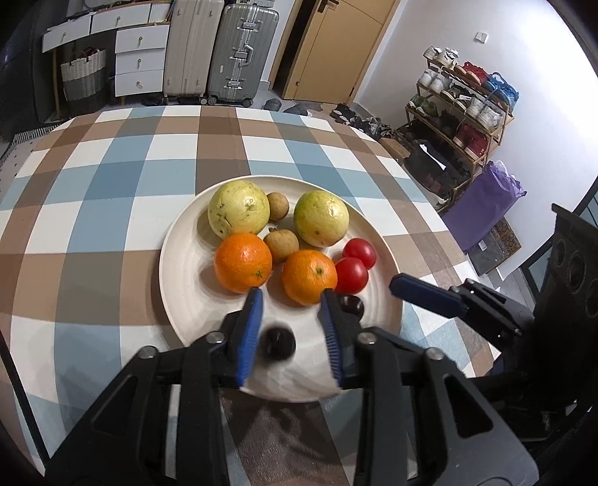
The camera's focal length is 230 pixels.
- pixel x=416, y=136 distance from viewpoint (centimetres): 159.9
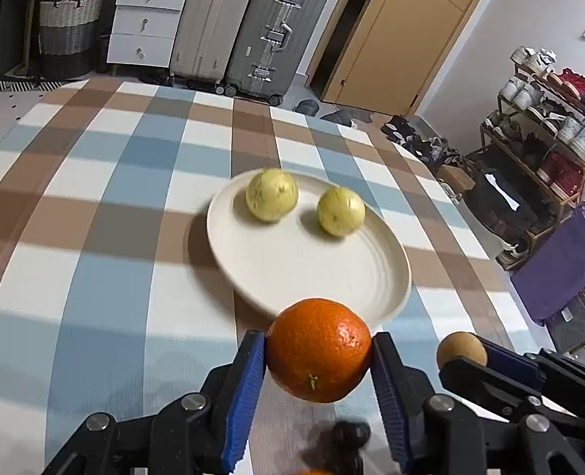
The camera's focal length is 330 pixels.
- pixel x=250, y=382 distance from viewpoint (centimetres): 8.9
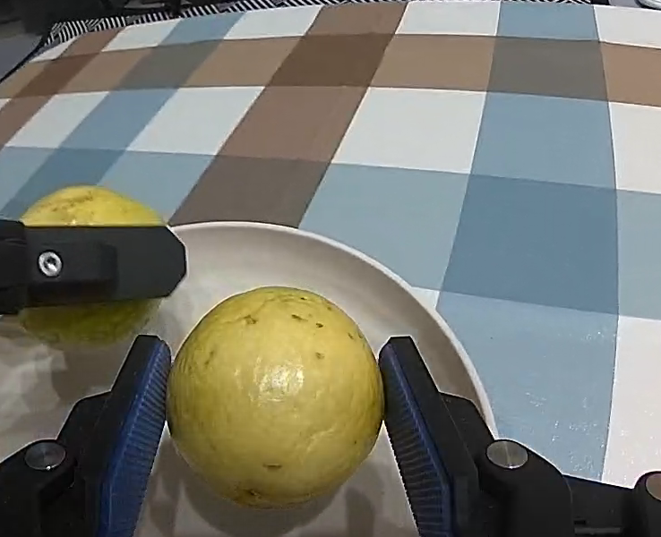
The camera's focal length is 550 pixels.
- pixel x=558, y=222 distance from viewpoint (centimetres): 21.0
